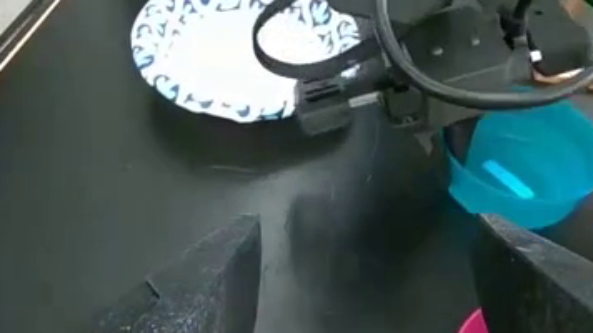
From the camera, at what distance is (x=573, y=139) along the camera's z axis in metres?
0.398

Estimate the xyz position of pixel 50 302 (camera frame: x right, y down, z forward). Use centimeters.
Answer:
(-14.4, 8.0, 32.9)

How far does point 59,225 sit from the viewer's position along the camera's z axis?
1.203 feet

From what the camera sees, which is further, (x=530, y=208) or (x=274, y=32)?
(x=274, y=32)

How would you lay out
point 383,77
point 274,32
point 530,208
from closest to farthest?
1. point 383,77
2. point 530,208
3. point 274,32

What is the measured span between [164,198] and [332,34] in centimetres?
20.4

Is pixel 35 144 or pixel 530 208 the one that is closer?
pixel 530 208

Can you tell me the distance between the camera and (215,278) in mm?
77

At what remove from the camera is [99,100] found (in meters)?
0.449

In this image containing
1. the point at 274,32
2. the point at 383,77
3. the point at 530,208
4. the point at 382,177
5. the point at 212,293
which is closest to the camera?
the point at 212,293

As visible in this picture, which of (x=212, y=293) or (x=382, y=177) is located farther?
(x=382, y=177)

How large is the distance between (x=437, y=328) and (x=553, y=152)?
17.7cm

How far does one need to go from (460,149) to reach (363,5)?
0.496 ft

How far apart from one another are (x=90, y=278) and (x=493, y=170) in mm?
293

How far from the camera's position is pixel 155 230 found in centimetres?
36.6

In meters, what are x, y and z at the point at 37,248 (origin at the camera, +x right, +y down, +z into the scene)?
(-0.163, 0.052, 0.353)

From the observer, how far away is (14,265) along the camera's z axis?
34.5 centimetres

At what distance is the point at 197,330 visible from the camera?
6.9 centimetres

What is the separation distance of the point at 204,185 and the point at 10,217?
12.7 centimetres

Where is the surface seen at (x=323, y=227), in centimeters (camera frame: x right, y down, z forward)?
(1.9, 4.1, 37.3)

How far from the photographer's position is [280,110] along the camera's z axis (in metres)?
0.396

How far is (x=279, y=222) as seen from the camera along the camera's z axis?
0.375 metres

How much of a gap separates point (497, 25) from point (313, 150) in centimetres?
18.9
